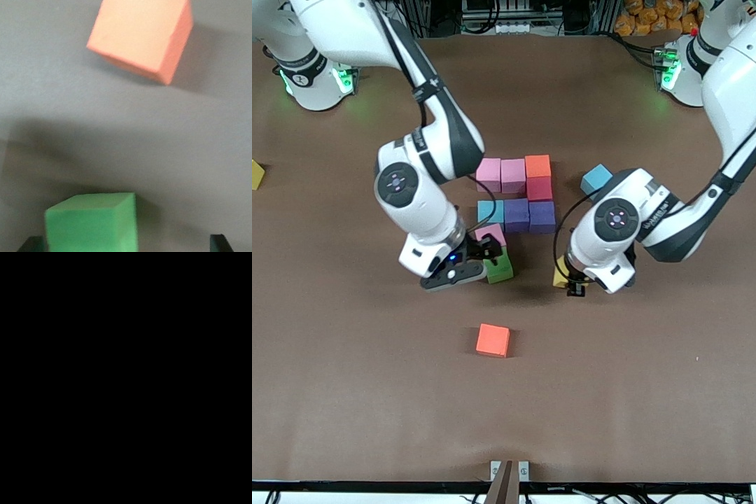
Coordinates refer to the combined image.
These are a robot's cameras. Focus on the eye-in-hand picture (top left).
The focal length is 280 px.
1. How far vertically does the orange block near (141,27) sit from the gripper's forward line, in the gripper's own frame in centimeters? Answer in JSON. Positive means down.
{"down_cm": -13.4}
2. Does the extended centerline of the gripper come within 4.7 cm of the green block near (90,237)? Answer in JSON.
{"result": true}
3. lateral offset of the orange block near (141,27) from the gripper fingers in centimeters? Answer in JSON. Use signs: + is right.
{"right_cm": 0.8}
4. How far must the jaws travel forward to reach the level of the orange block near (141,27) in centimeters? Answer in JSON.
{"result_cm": 5.6}
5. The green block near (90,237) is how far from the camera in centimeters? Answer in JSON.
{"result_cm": 20.6}
